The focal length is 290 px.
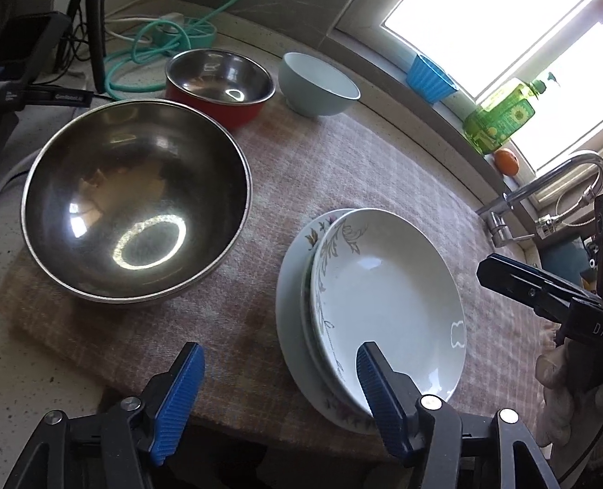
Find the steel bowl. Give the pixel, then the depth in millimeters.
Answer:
(135, 198), 169 millimeters

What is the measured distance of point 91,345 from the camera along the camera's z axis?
147 mm

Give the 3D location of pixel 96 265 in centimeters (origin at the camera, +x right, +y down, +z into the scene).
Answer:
(-12.3, 1.0, 13.9)

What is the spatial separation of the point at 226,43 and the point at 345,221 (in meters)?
0.459

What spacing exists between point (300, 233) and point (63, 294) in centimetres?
19.1

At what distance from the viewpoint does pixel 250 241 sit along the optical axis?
0.238 meters

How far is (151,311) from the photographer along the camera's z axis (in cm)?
17.8

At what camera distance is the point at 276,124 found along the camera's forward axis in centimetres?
31.8

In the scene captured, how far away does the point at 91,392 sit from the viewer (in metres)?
0.148

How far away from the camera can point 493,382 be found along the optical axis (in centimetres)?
32.3

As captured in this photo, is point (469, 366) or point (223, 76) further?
point (469, 366)

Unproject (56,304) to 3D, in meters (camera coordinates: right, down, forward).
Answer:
(-0.174, 0.039, 0.144)

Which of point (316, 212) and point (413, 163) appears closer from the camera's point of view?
point (316, 212)

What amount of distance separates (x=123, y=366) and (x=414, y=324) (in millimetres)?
251

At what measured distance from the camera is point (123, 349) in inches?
6.20

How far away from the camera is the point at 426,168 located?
0.528m

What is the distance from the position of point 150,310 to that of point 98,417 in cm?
12.8

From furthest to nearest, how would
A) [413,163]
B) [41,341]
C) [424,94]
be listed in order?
[424,94] → [413,163] → [41,341]
